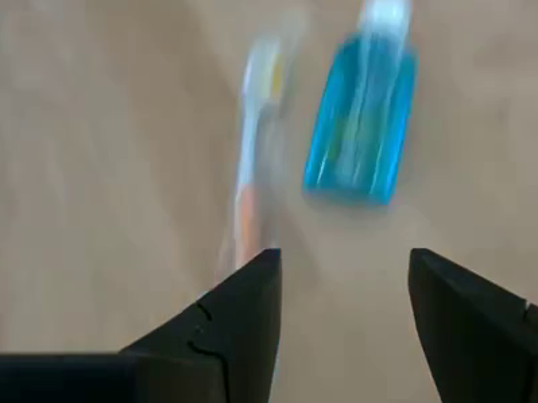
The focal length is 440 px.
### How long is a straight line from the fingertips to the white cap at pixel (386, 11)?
12.2 centimetres.

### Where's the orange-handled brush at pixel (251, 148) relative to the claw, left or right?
Left.

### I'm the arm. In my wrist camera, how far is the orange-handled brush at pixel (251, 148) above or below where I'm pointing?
0.7 centimetres up.

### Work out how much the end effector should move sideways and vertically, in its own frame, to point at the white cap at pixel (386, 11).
2.4 centimetres right / 6.2 centimetres up.

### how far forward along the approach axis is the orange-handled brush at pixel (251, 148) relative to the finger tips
8.5 centimetres.

